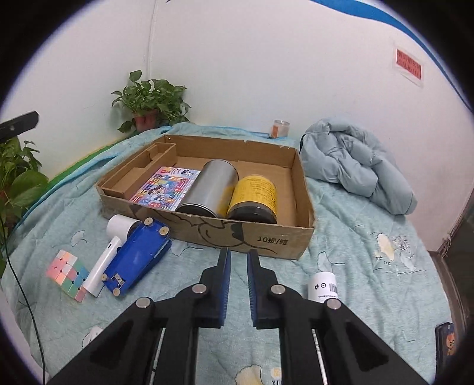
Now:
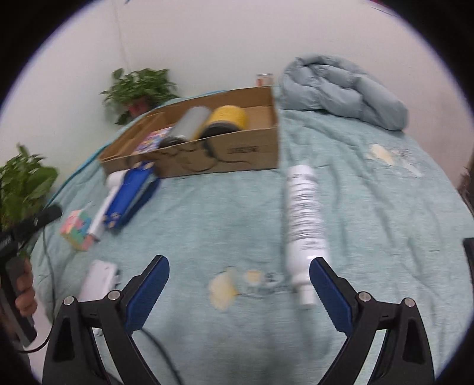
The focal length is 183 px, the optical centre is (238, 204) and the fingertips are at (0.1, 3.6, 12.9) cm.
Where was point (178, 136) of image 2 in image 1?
[203, 204]
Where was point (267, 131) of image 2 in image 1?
[303, 230]
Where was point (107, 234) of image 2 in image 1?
[107, 294]
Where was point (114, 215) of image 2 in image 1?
[117, 279]
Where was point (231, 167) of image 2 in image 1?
[254, 251]
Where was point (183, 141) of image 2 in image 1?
[209, 214]
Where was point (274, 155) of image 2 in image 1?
[301, 250]
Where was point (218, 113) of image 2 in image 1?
[250, 186]
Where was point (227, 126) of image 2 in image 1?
[262, 213]
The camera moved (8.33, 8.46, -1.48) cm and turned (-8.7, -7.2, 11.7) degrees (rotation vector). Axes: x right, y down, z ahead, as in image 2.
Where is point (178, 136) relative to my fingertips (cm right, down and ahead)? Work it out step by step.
In image 1: (203, 204)
Lens distortion: too large to triangulate
Depth ~ 27.7 cm
Right of the camera ~ -10.1 cm
Down from the camera ~ -11.3 cm
From the fingertips = (right, down, depth) - fingertips = (-10.1, -11.3, 27.7) - (0.1, 3.6, 12.9) = (-10.2, -14.9, 14.8) cm
Between the fingers? no
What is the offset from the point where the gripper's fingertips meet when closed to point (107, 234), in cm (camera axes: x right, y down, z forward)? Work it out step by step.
In image 1: (107, 294)
Lens distortion: significant, but it mostly cancels in the depth
Without the rotation = (107, 294) rotated by (8.7, 7.2, -11.7) degrees = (161, 276)
Disparity in x = 161 - 107 = 54 px
Pixels from centre = 161 - 238 = -77 px
Depth = (focal length * move right - pixels from centre * move ahead) / disparity = (183 * 8.33 - (-77) * (-1.48)) / 54 = (1524.39 - 113.96) / 54 = 1410.43 / 54 = 26.1 cm
Right of the camera ~ -23.6 cm
Down from the camera ~ 5.4 cm
From the fingertips = (right, down, depth) - fingertips = (-23.6, 5.4, 26.1) - (0.1, 3.6, 12.9) = (-23.7, 1.8, 13.2) cm
Between the fingers? no
